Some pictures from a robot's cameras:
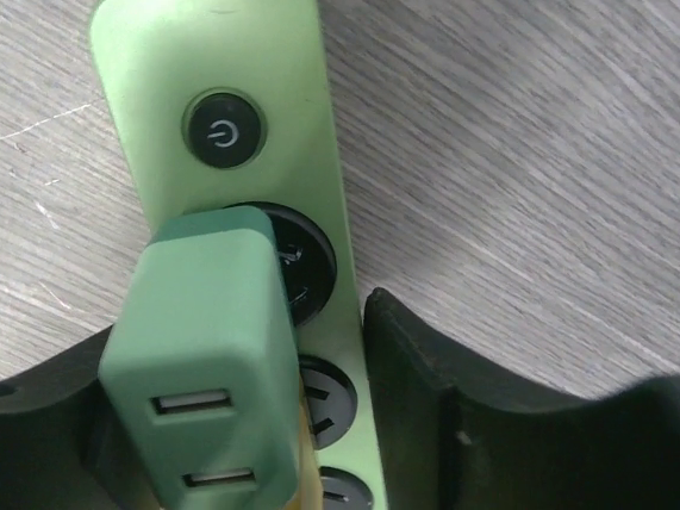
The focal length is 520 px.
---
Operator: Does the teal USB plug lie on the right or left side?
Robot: Left
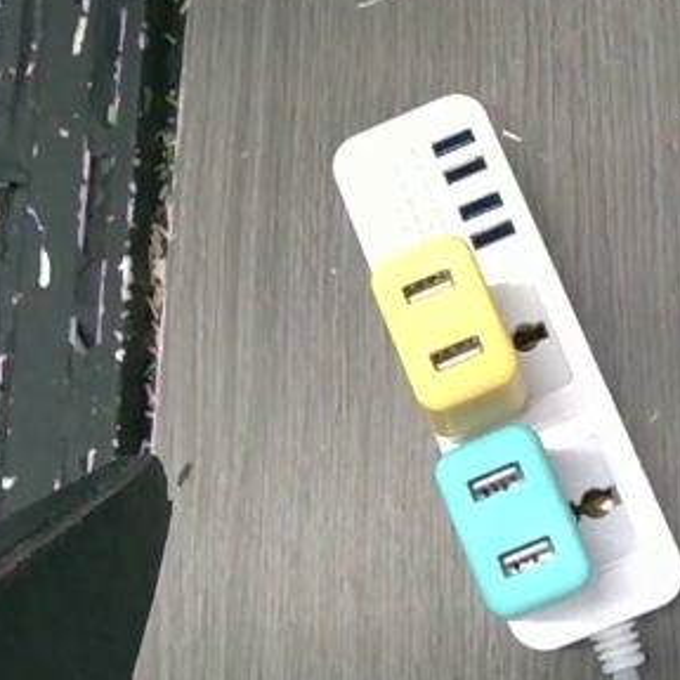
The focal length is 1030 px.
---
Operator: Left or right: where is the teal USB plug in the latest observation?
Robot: Right
